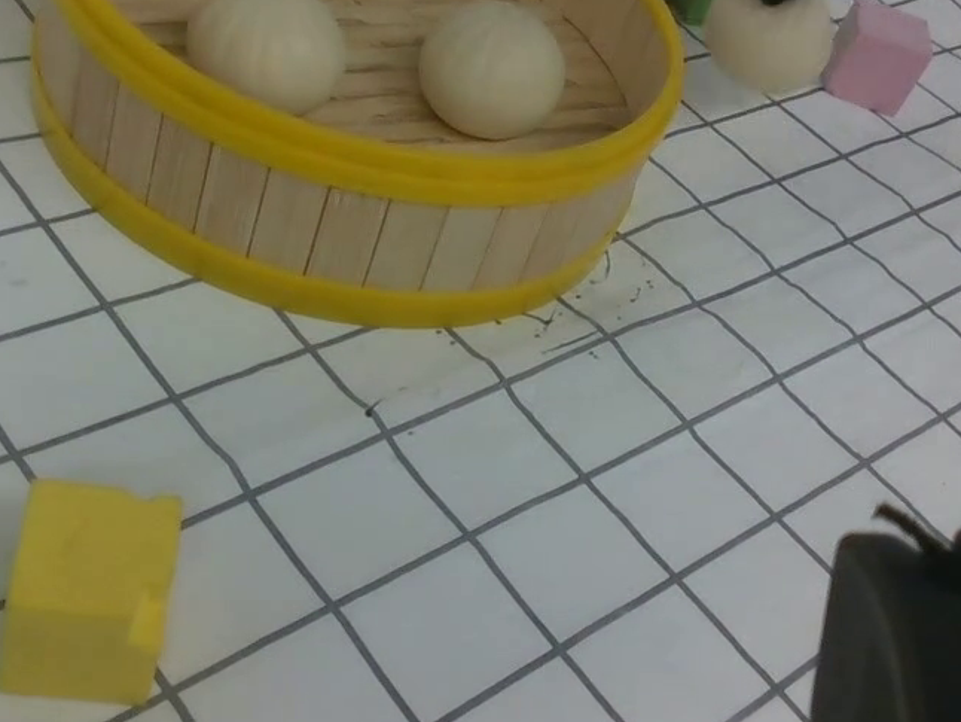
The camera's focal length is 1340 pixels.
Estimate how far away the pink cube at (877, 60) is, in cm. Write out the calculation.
True size ≈ 4.6 cm
Opposite edges: (859, 106), (898, 10)
Size in pixels = √((898 - 859)² + (106 - 10)²) = 104 px
Depth = focal length · true size / size in pixels = 1340 · 4.6 / 104 = 59.3 cm
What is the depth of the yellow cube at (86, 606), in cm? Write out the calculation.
True size ≈ 4.7 cm
Opposite edges: (73, 699), (104, 487)
Size in pixels = √((104 - 73)² + (699 - 487)²) = 214 px
Depth = focal length · true size / size in pixels = 1340 · 4.7 / 214 = 29.4 cm
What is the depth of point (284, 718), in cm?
31.8
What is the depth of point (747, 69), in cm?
54.1
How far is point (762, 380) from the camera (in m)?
0.460
